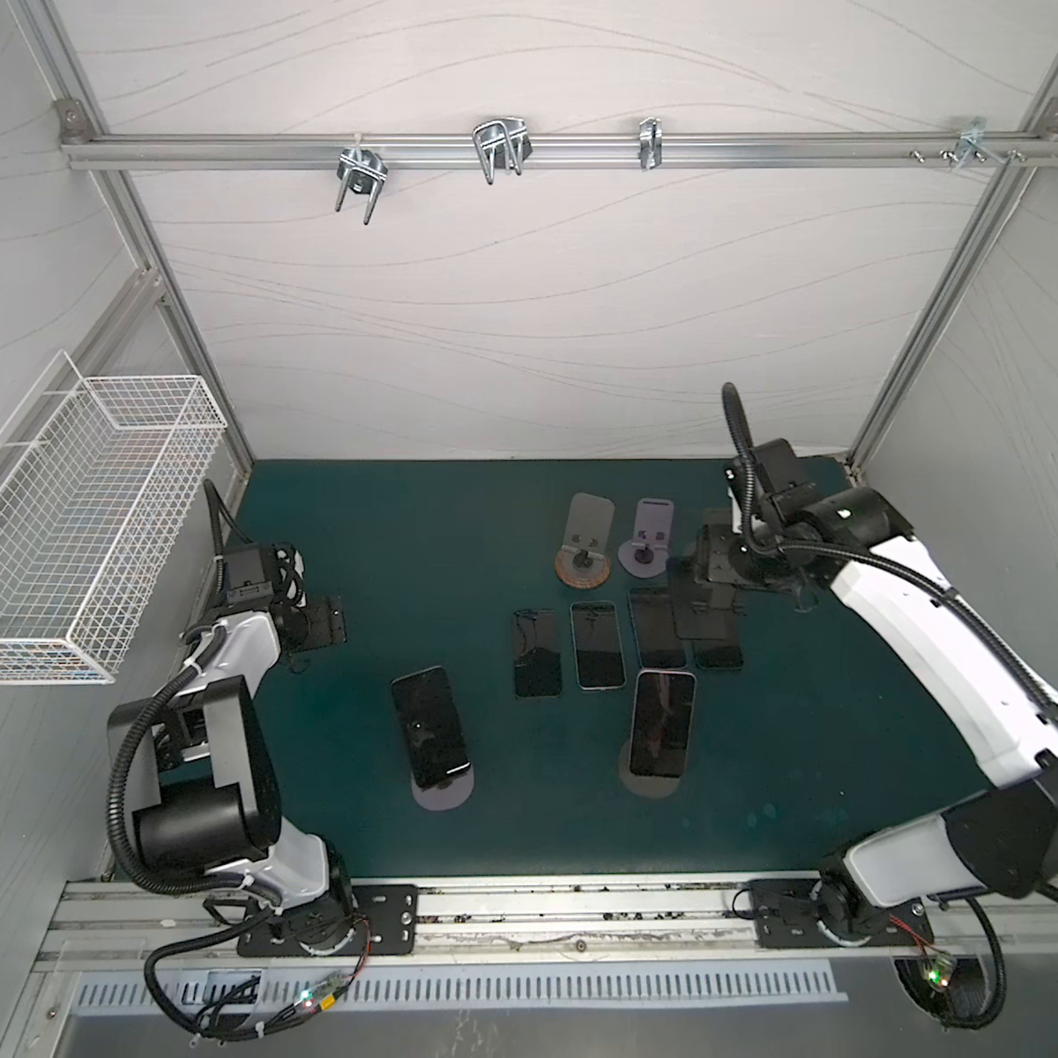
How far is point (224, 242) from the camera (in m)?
0.935
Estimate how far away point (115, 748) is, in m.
0.451
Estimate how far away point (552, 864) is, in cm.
78.9
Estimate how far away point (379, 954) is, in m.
0.725
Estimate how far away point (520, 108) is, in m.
0.810
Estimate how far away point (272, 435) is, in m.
1.229
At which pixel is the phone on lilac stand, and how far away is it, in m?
(659, 640), 0.997 m
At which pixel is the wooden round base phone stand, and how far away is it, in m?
(583, 561), 1.074 m
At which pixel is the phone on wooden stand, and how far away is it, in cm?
(601, 659), 96.8 cm
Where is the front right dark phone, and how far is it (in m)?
(536, 652), 0.979 m
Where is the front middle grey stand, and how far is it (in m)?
(644, 785), 0.856 m
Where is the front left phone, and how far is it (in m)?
(437, 744), 0.783 m
